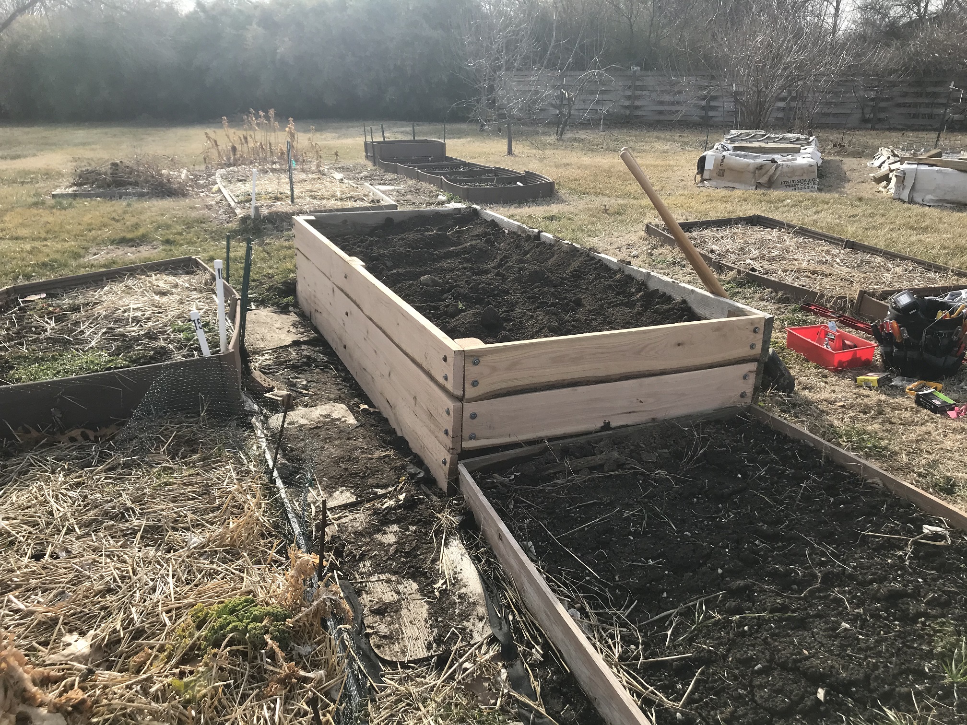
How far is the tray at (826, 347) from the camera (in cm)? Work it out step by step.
Endpoints: (786, 329), (870, 363)
Real size ≈ 45.4 cm
Size in pixels = √((870 - 786)² + (363 - 329)²) = 91 px
Focal length ≈ 780 px
Depth = focal length × real size / size in pixels = 780 × 45.4 / 91 = 389.1 cm
